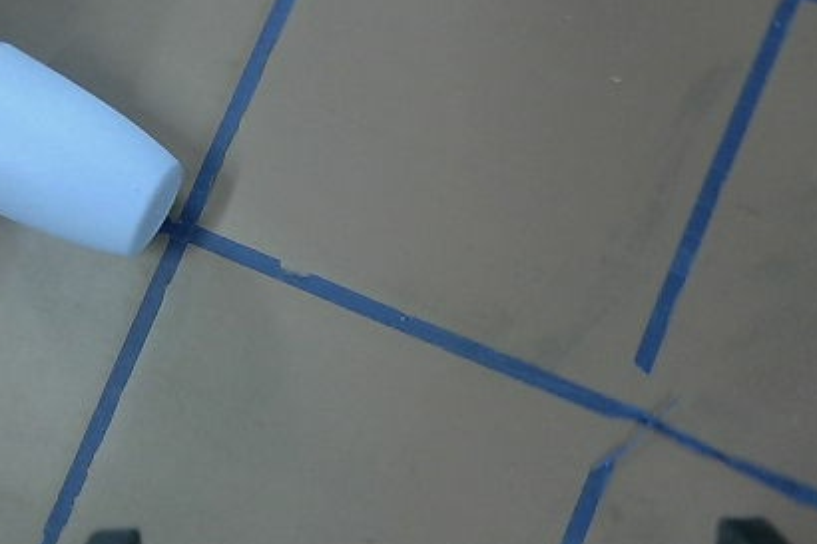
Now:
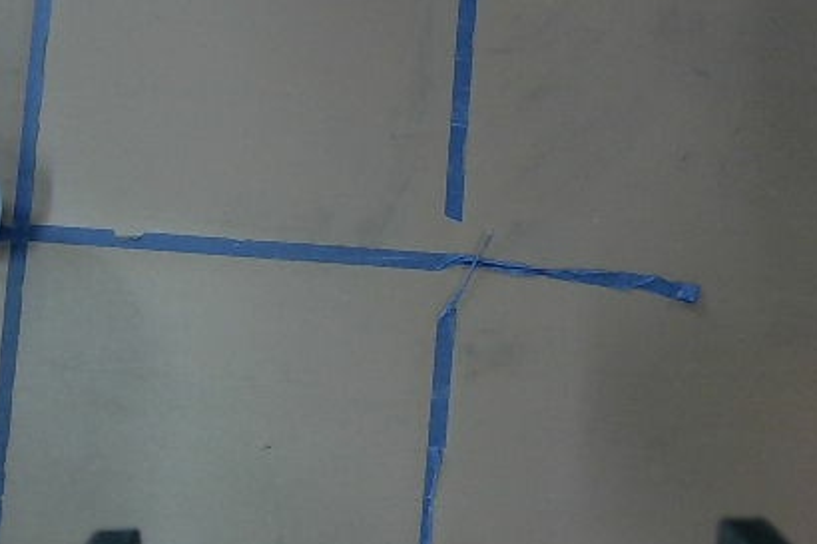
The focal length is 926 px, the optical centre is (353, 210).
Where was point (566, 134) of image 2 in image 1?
[791, 320]
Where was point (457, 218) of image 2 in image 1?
[645, 369]
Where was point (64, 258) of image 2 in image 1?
[220, 272]
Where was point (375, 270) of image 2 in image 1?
[542, 394]
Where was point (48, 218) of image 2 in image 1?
[217, 226]
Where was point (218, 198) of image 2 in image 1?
[400, 264]
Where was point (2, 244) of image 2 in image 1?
[162, 236]
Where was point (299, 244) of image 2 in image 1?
[470, 340]
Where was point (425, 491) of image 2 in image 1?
out of view
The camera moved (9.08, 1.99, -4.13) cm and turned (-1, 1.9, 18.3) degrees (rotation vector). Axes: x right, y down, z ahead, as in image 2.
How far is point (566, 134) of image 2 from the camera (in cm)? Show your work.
In image 1: (791, 320)
Lens distortion: small
With the camera's turn undone = (791, 320) rotated by (1, -1.9, -18.3) degrees = (764, 166)
Disparity in x = 764 - 566 = 198 px
Pixels from centre = 764 - 353 = 411 px
Depth = (focal length * move right - pixels from centre * move ahead) / disparity = (926 * 9.08 - 411 * (-4.13)) / 198 = (8408.08 - (-1697.43)) / 198 = 10105.51 / 198 = 51.0 cm
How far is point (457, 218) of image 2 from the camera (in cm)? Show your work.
In image 1: (645, 369)
Lens distortion: small
With the camera's turn undone = (645, 369) rotated by (1, -1.9, -18.3) degrees = (644, 258)
Disparity in x = 644 - 457 = 187 px
Pixels from centre = 644 - 353 = 291 px
Depth = (focal length * move right - pixels from centre * move ahead) / disparity = (926 * 9.08 - 291 * (-4.13)) / 187 = (8408.08 - (-1201.83)) / 187 = 9609.91 / 187 = 51.4 cm
